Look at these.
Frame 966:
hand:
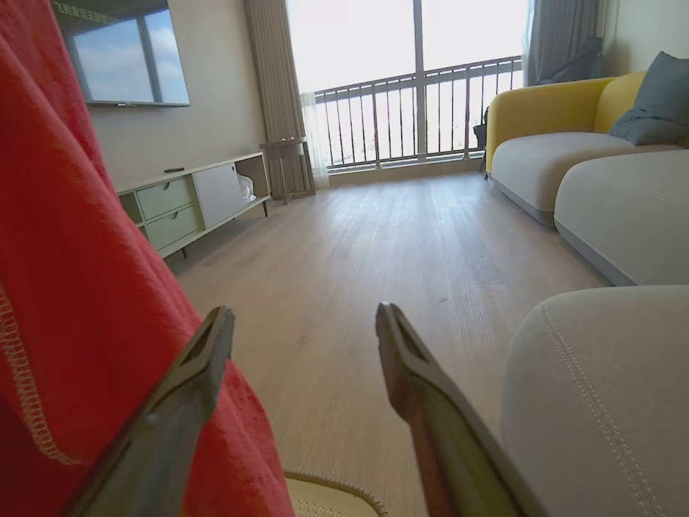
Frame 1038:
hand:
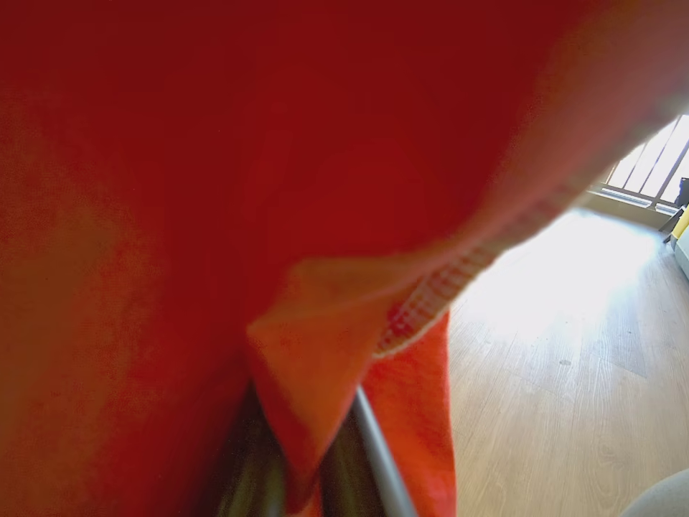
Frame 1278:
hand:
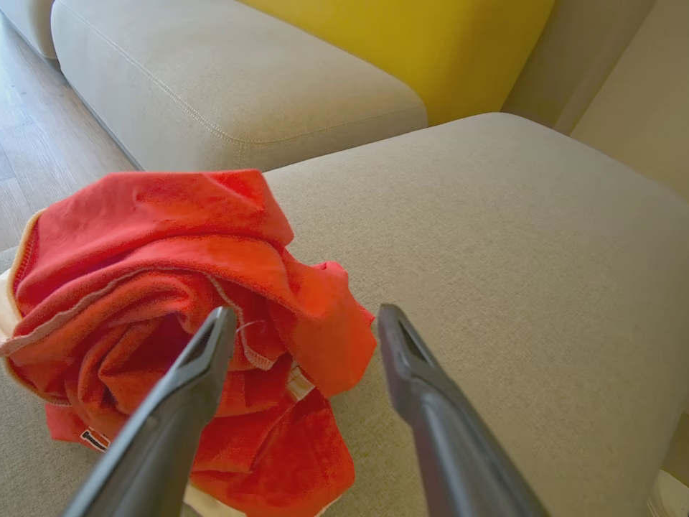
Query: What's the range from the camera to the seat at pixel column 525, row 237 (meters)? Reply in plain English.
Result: Around 0.45 m.
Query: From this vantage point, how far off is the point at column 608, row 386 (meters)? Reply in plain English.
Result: Depth: 0.32 m.
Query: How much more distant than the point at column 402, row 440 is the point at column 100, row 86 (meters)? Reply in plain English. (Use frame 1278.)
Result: Something like 0.57 m.
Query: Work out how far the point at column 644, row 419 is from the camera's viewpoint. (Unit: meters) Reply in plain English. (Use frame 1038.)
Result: It's 0.92 m away.
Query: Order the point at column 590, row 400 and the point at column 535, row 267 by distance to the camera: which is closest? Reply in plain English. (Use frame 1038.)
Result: The point at column 590, row 400 is the nearer one.
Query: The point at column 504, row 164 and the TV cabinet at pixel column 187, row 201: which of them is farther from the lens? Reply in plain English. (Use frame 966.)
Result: The point at column 504, row 164 is the farther one.
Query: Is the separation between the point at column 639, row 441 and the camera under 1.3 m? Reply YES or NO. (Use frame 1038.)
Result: YES
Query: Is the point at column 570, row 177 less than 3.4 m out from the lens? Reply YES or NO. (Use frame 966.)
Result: YES
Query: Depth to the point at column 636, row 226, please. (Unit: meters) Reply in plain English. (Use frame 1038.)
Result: I'd say 2.67 m.
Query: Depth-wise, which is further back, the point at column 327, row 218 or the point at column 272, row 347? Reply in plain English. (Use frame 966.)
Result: The farther one is the point at column 327, row 218.
